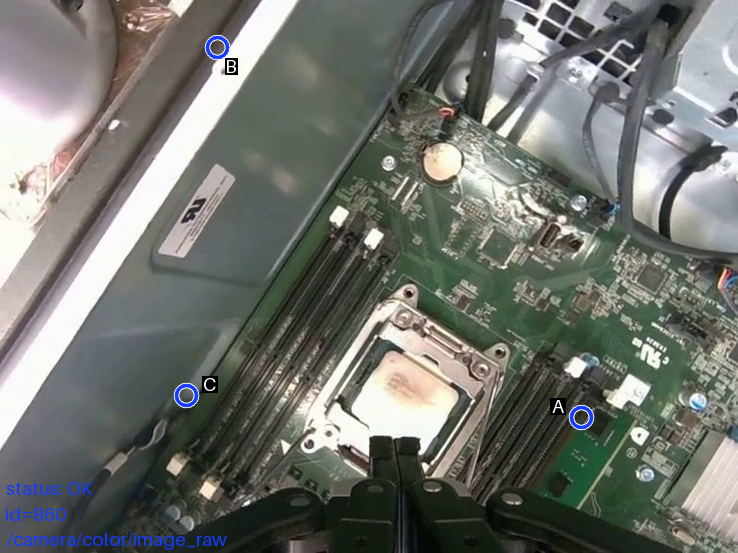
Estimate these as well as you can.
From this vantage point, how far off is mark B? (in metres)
0.096 m
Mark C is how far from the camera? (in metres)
0.239 m
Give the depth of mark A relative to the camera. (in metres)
0.223 m
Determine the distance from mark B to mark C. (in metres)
0.191 m
